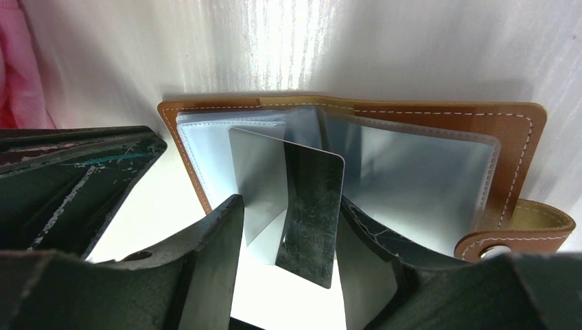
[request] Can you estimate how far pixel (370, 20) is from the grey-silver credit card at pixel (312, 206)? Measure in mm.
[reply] Approximately 78 millimetres.
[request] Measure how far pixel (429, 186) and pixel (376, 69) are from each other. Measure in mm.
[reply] The distance is about 53 millimetres.
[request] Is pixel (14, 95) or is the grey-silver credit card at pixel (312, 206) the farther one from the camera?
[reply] Pixel (14, 95), it's more distant.
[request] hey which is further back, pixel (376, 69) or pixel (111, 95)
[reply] Pixel (111, 95) is farther.
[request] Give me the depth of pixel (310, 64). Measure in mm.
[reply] It's about 116 millimetres away.
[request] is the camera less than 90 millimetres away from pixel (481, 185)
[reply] no
